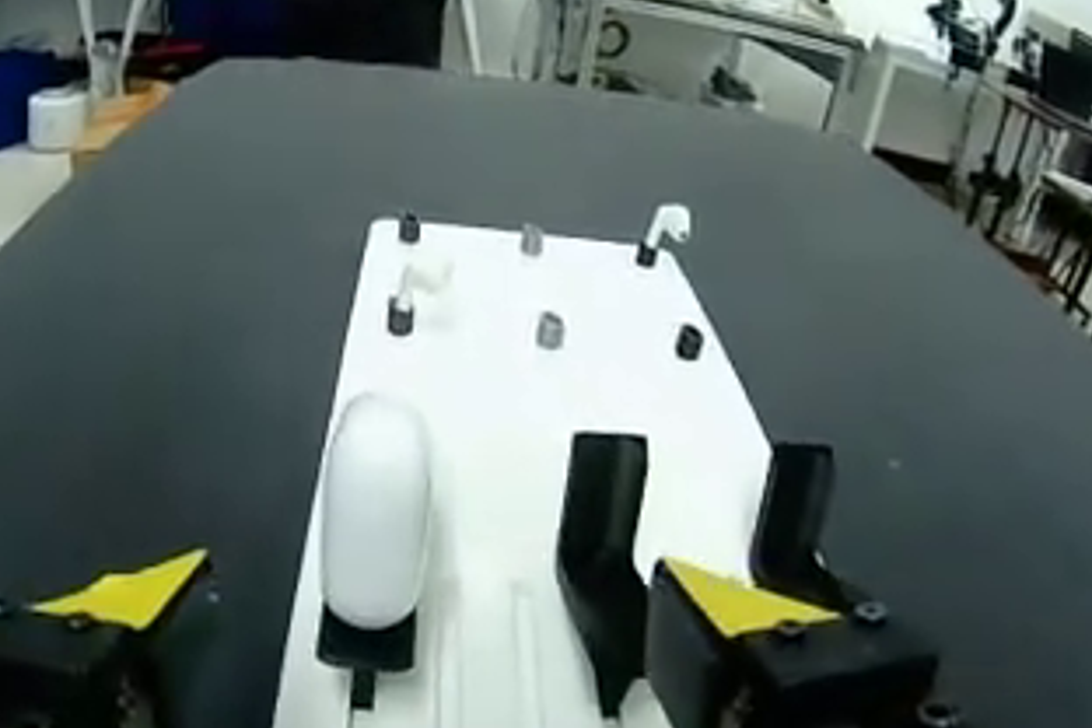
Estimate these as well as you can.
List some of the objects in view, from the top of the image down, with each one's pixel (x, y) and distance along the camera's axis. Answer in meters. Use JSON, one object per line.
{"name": "white oval object", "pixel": [57, 117], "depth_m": 2.310}
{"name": "cardboard box", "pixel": [117, 117], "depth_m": 2.164}
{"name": "white oval object", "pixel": [376, 470], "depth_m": 0.154}
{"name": "black plastic part", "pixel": [785, 544], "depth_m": 0.181}
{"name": "black plastic part", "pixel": [600, 582], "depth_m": 0.175}
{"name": "black plastic part", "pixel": [351, 649], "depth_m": 0.144}

